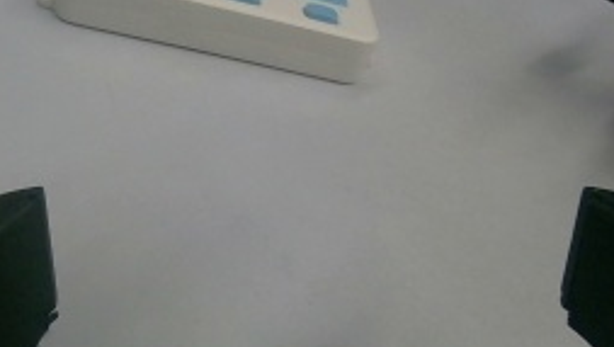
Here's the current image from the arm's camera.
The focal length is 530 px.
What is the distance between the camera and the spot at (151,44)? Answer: About 263 mm
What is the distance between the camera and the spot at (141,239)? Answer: About 183 mm
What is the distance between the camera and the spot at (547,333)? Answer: About 214 mm
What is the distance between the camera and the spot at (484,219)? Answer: About 250 mm
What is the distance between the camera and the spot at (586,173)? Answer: About 305 mm
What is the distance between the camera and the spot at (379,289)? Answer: About 202 mm
